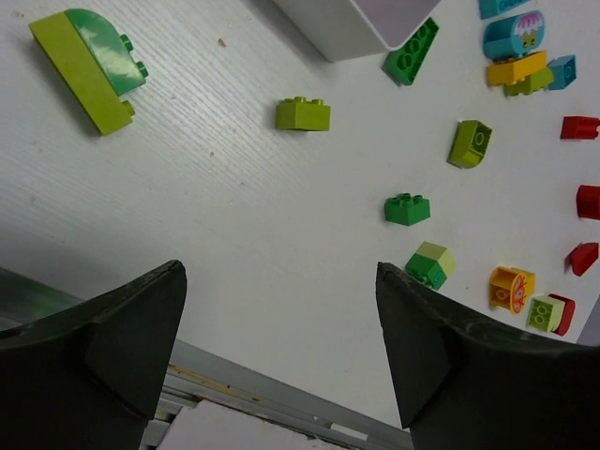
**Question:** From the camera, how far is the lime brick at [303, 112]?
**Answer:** 27.7 cm

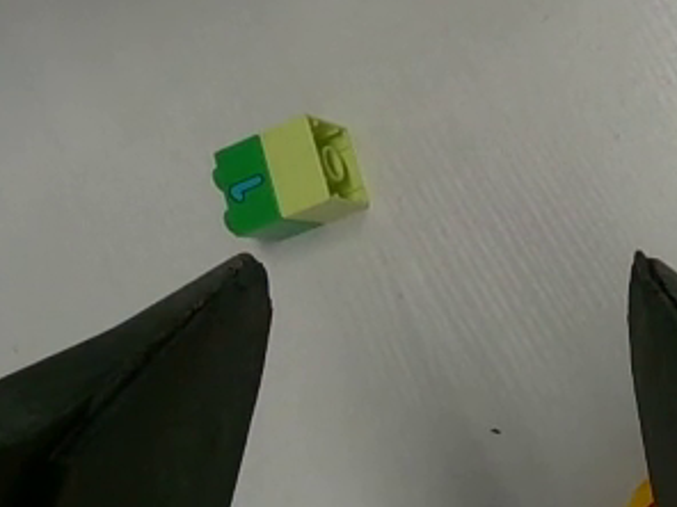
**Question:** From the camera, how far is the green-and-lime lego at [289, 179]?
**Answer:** 31.1 cm

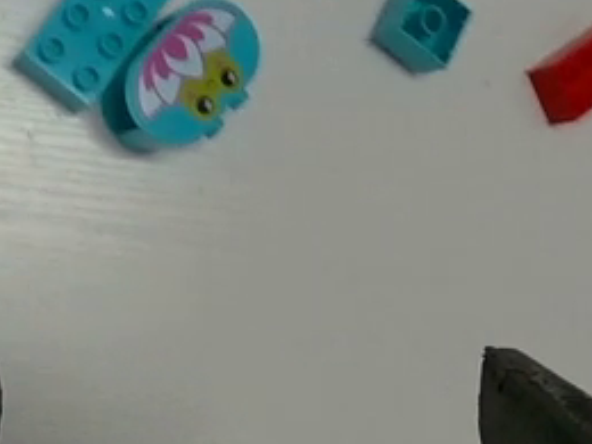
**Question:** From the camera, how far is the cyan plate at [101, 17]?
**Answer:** 33.6 cm

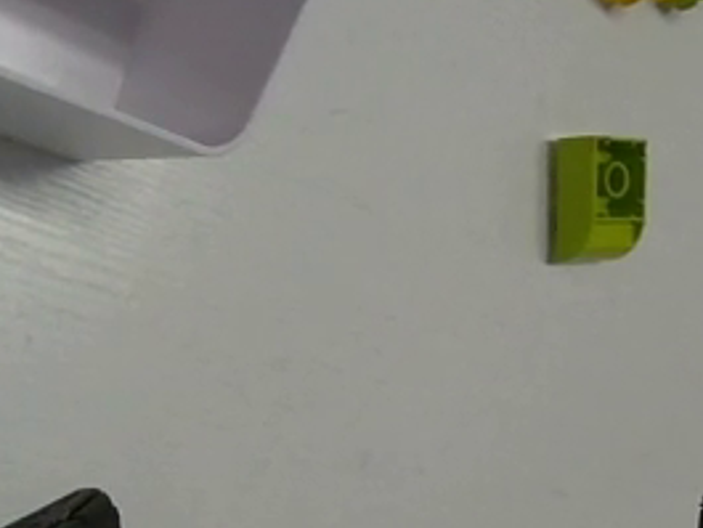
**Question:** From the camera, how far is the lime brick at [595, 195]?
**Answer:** 40.1 cm

